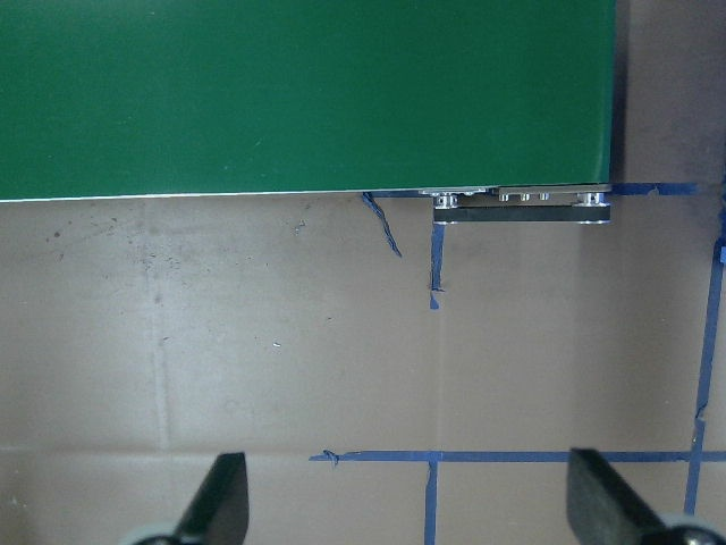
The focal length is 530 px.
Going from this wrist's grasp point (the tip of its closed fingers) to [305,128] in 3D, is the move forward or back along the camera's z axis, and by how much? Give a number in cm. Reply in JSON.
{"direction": "forward", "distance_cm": 21.0}

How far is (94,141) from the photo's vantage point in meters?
0.38

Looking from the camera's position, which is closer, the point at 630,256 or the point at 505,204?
the point at 505,204

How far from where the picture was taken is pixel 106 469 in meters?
0.49

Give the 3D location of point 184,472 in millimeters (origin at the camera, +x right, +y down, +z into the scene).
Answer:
(-169, 187, 493)

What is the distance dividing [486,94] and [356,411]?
0.946ft

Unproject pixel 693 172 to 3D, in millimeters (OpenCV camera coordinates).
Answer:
(271, -83, 435)

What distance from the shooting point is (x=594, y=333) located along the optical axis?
460 mm

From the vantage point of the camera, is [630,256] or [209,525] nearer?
[209,525]

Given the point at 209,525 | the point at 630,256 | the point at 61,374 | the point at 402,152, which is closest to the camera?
the point at 209,525

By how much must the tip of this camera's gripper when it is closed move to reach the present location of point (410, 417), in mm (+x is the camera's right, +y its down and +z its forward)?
(29, 73, 317)

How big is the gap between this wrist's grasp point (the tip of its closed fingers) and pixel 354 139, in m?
0.26

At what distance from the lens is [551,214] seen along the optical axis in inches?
14.83

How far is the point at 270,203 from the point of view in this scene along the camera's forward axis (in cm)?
45.0

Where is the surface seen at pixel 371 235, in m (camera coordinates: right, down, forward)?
(0.005, -0.032, 0.452)

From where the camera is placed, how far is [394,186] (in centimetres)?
37.3

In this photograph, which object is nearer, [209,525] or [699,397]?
[209,525]

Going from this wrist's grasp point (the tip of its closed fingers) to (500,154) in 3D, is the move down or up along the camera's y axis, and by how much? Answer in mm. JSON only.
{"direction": "up", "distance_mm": 140}

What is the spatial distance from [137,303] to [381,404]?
235 millimetres

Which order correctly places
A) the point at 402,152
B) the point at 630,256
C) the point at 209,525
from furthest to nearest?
1. the point at 630,256
2. the point at 402,152
3. the point at 209,525

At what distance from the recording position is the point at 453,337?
1.524 ft

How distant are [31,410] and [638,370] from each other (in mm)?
552

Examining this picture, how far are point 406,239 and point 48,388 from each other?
1.165 ft

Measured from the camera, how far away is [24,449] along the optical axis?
494mm

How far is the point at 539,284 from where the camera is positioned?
0.46 metres

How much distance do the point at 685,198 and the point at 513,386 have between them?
8.45 inches
